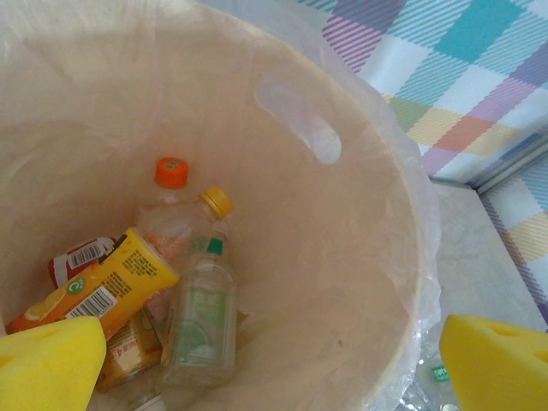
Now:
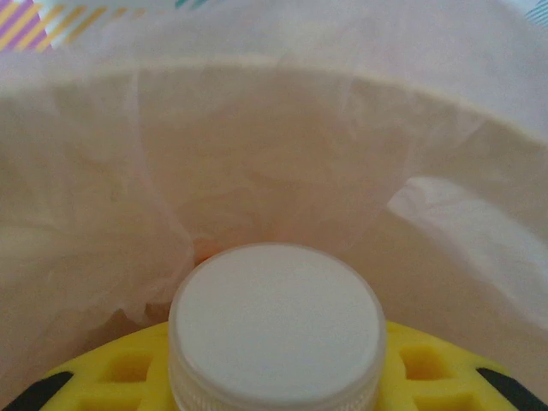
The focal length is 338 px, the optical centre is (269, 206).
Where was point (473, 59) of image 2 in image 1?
[271, 21]
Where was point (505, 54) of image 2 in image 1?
[283, 22]
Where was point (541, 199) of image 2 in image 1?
[302, 78]
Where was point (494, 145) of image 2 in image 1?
[280, 52]
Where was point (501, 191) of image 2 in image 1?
[289, 77]
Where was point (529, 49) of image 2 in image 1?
[292, 22]
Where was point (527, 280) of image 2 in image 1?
[309, 127]
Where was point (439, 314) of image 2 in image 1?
[287, 175]
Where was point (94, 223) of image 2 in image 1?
[125, 60]
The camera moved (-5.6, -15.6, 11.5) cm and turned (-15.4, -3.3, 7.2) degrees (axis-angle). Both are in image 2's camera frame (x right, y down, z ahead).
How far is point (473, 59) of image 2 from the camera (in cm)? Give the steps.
In image 1: (271, 21)
Lens distortion: small
Without the rotation = (271, 21) rotated by (15.4, 3.3, -7.2) degrees = (258, -121)
Disparity in x = 258 - 473 = -215 px
Pixels from centre = 258 - 269 = -11 px
Depth = (focal length * move right - pixels from centre * move ahead) / disparity = (338 * (-5.6) - (-11) * 11.5) / (-215) = (-1892.8 - (-126.5)) / (-215) = -1766.3 / (-215) = 8.2 cm
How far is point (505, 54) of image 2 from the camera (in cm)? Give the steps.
In image 1: (283, 22)
Lens distortion: small
Without the rotation = (283, 22) rotated by (15.4, 3.3, -7.2) degrees = (273, -122)
Disparity in x = 273 - 505 = -232 px
Pixels from centre = 273 - 269 = 4 px
Depth = (focal length * move right - pixels from centre * move ahead) / disparity = (338 * (-5.6) - 4 * 11.5) / (-232) = (-1892.8 - 46) / (-232) = -1938.8 / (-232) = 8.4 cm
